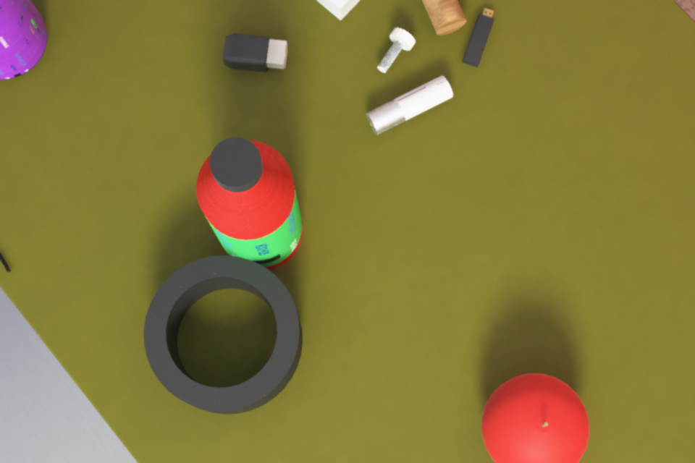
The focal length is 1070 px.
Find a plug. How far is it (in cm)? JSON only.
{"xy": [254, 53], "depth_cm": 80.3}
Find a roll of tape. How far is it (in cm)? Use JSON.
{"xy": [181, 301], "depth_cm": 74.6}
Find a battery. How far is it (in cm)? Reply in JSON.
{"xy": [409, 105], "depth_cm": 79.5}
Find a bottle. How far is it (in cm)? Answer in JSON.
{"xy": [250, 202], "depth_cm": 64.2}
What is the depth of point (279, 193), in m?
0.656
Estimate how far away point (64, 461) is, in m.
1.498
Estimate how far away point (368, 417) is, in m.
0.762
